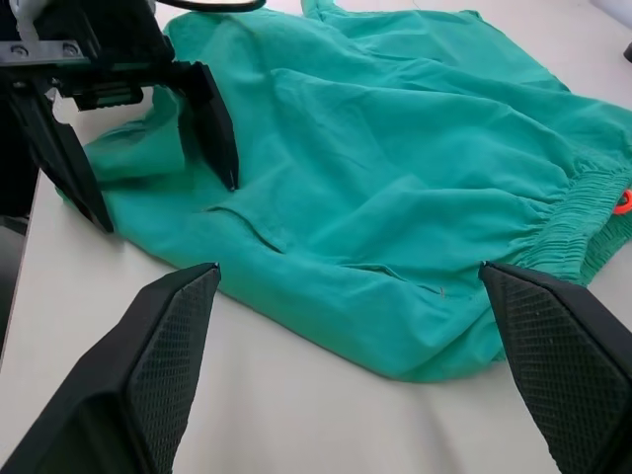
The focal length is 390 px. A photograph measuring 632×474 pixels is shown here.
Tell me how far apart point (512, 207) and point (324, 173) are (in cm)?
11.6

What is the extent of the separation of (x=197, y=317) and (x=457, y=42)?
1.344ft

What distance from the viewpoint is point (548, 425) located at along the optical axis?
0.07m

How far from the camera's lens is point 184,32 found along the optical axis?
0.27m

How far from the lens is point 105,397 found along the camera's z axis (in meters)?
0.06

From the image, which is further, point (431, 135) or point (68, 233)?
point (431, 135)

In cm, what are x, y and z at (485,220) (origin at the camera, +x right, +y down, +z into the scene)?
(10.3, -1.0, 23.0)

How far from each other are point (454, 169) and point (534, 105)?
0.14 m

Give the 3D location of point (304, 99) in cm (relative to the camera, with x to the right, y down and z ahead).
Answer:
(-0.4, -9.3, 26.3)

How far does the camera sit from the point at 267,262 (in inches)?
7.36

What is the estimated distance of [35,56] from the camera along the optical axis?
0.573 ft

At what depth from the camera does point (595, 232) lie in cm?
21.1

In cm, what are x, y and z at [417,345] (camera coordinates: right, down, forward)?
(4.7, 4.8, 17.4)

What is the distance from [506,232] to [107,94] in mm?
236

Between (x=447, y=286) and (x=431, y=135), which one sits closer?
(x=447, y=286)

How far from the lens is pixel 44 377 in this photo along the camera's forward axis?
0.517 ft

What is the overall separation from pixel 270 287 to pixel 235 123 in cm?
11.8

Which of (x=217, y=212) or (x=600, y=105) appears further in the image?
(x=600, y=105)

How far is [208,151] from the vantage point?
232 mm

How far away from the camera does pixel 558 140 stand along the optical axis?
0.27 m
